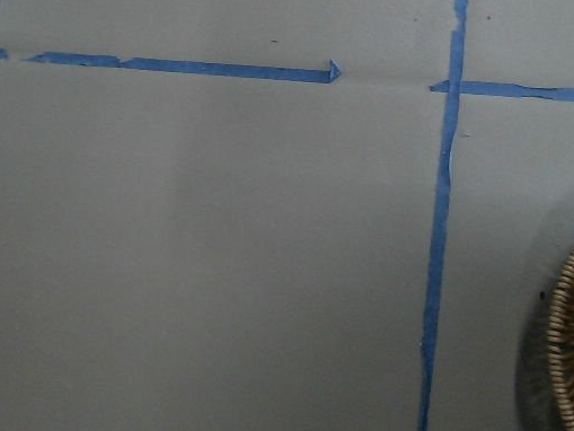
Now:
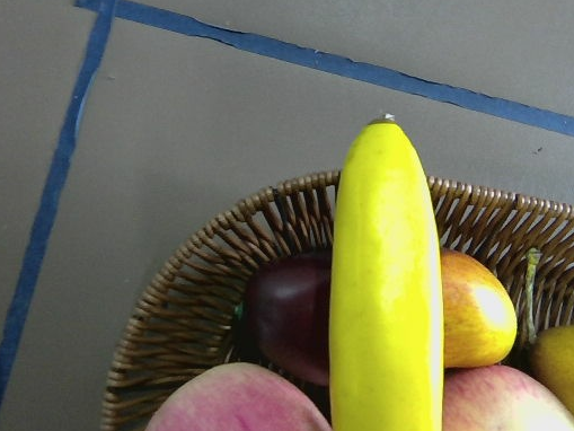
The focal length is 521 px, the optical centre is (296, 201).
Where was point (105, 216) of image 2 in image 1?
[483, 233]
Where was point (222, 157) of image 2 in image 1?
[562, 178]
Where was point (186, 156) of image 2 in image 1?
[535, 181]
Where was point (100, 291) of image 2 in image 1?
[491, 289]
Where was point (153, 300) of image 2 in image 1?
[572, 275]
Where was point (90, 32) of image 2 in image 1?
[446, 106]
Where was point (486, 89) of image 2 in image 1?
out of view
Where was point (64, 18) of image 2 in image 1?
[425, 100]
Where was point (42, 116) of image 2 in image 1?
[422, 169]
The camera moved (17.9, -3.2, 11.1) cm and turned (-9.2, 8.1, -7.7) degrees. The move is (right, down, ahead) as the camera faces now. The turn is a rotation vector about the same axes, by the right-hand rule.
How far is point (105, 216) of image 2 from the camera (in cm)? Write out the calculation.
Match in image 1: (483, 233)
Lens distortion: small
Corrected for the turn = (483, 233) rotated by (9.2, -8.1, 7.7) degrees = (403, 169)
Parallax in x = 403 − 105 = 298 px
Pixels from centre = 403 − 296 = 107 px
Depth = (focal length × move right − pixels from centre × move ahead) / parallax = (521 × 17.9 − 107 × 11.1) / 298 = (9325.9 − 1187.7) / 298 = 8138.2 / 298 = 27.3 cm
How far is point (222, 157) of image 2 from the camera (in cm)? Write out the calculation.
Match in image 1: (562, 178)
Lens distortion: small
Corrected for the turn = (562, 178) rotated by (9.2, -8.1, 7.7) degrees = (484, 127)
Parallax in x = 484 − 222 = 262 px
Pixels from centre = 484 − 296 = 188 px
Depth = (focal length × move right − pixels from centre × move ahead) / parallax = (521 × 17.9 − 188 × 11.1) / 262 = (9325.9 − 2086.8) / 262 = 7239.1 / 262 = 27.6 cm
